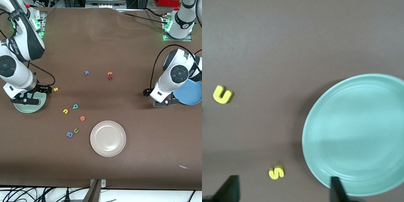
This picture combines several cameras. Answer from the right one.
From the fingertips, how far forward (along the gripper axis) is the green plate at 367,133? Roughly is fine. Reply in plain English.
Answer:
Projected onto the approach axis, the distance from the fingertips to the green plate at 367,133 comes to 14 centimeters.
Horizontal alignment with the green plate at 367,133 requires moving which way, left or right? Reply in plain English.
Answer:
To grasp the green plate at 367,133, the jaws have to slide right.
